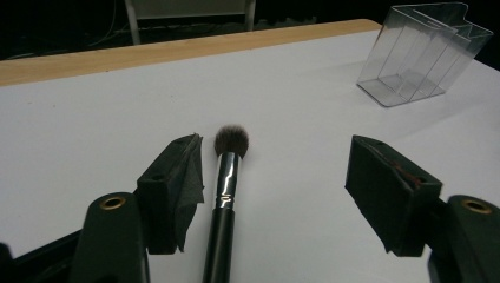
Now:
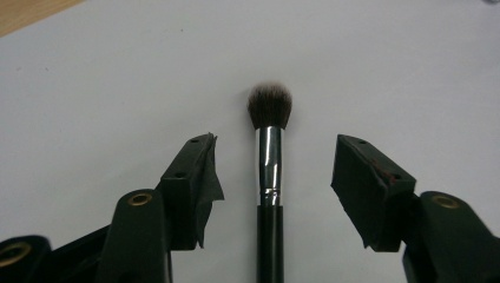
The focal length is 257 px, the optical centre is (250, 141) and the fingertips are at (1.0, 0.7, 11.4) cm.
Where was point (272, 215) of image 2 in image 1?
[224, 217]
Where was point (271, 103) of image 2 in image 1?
[232, 136]
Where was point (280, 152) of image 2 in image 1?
[236, 173]
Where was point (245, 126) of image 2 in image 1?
[211, 159]
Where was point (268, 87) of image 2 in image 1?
[231, 126]
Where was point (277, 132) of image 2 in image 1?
[235, 157]
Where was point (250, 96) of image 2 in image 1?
[217, 133]
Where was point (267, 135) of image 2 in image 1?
[227, 157]
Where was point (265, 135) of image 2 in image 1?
[226, 156]
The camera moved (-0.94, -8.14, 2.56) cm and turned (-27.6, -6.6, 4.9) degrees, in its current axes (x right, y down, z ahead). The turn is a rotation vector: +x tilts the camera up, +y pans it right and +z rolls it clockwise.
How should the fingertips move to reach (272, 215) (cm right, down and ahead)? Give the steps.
In image 1: (224, 217)
Lens distortion: small
Without the rotation = (224, 217) rotated by (27.6, 6.6, -4.9) degrees = (256, 91)
Parallax in y = 91 − 215 = -124 px
Pixels from centre = 91 − 141 = -50 px
Depth = (focal length × move down − pixels from centre × move ahead) / parallax = (257 × (-8.14) − (-50) × 2.56) / (-124) = (-2091.98 − (-128)) / (-124) = -1963.98 / (-124) = 15.8 cm
Right of the camera = (x − centre x) × depth / focal length = (272 − 250) × 15.8 / 257 = 1.4 cm
Down from the camera = (y − centre y) × depth / focal length = (215 − 141) × 15.8 / 257 = 4.5 cm
From the fingertips = (right, down, depth) − fingertips = (1.4, 4.5, 15.8) − (1.0, 0.7, 11.4) = (0.4, 3.8, 4.4) cm
Would the fingertips close on that exact spot? no
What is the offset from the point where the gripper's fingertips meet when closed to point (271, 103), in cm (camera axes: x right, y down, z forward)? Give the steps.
In image 1: (232, 136)
Lens distortion: small
Without the rotation = (232, 136) rotated by (27.6, 6.6, -4.9) degrees = (255, 1)
Parallax in y = 1 − 103 = -102 px
Pixels from centre = 1 − 141 = -140 px
Depth = (focal length × move down − pixels from centre × move ahead) / parallax = (257 × (-8.14) − (-140) × 2.56) / (-102) = (-2091.98 − (-358.4)) / (-102) = -1733.58 / (-102) = 17.0 cm
Right of the camera = (x − centre x) × depth / focal length = (271 − 250) × 17.0 / 257 = 1.4 cm
Down from the camera = (y − centre y) × depth / focal length = (103 − 141) × 17.0 / 257 = -2.5 cm
From the fingertips = (right, down, depth) − fingertips = (1.4, -2.5, 17.0) − (1.0, 0.7, 11.4) = (0.4, -3.2, 5.6) cm
Would the fingertips close on that exact spot? no
